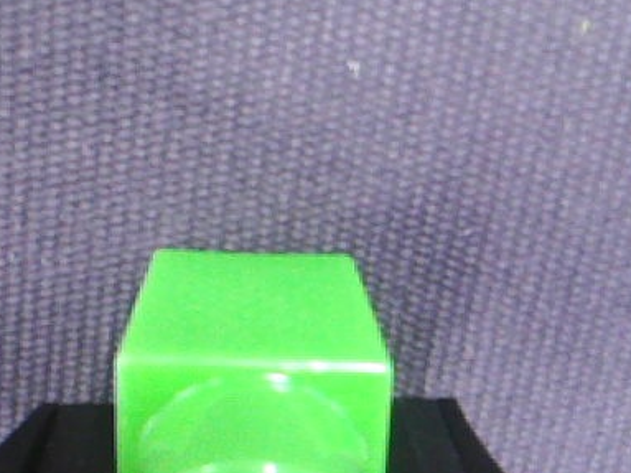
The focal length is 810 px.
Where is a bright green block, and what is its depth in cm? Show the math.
Position in the image: (254, 366)
Edge pixels: (118, 450), (385, 458)
Span in the image = √((385 − 118)² + (458 − 450)²) = 267 px
Actual span ≈ 2.9 cm
Depth = focal length × actual span / span in the image = 810 × 2.9 / 267 = 8.8 cm
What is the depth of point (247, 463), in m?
0.07
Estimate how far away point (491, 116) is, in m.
0.12
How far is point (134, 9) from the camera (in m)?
0.11
